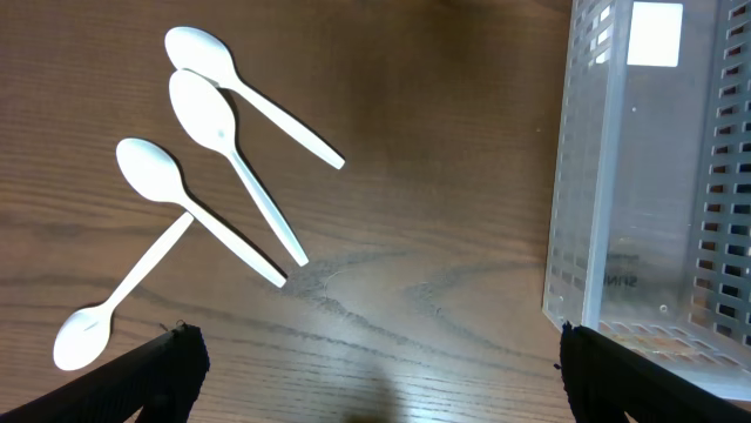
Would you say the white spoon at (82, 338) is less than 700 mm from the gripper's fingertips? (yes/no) yes
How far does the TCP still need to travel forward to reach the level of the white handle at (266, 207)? 0.191 m
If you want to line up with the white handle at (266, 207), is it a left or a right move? left
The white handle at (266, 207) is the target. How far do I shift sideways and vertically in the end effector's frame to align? left by 0.085 m and down by 0.052 m
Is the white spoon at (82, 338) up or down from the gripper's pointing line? down
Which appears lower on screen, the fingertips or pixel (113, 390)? pixel (113, 390)
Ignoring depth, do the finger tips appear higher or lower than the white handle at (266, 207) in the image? lower
